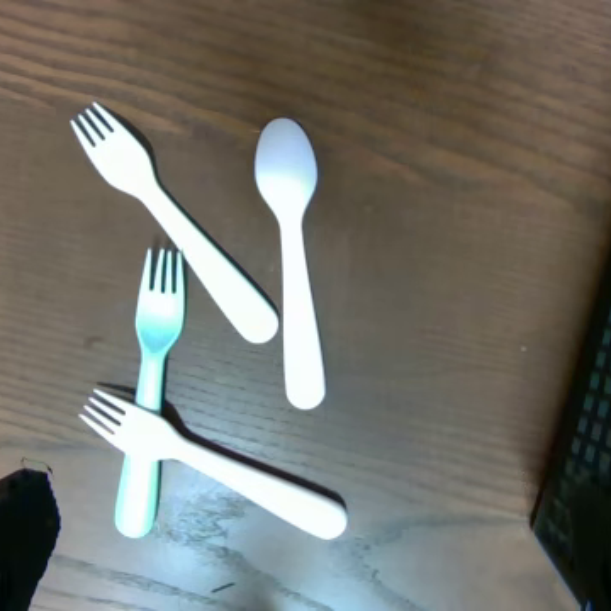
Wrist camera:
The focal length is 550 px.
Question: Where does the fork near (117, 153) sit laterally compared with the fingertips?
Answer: left 10.0 centimetres

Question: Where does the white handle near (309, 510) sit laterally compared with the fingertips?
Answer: right 0.3 centimetres

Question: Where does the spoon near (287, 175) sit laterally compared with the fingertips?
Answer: left 0.9 centimetres

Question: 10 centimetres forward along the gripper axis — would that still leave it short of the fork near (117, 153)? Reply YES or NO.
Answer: YES

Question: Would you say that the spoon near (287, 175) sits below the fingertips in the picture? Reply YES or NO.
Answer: NO

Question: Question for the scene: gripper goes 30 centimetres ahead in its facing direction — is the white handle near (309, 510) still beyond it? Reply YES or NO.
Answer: NO

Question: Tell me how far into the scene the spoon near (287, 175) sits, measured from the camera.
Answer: 30.1 centimetres

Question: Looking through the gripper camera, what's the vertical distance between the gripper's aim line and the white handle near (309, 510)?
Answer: down 16.9 centimetres

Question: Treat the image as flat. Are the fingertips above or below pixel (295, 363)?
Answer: below

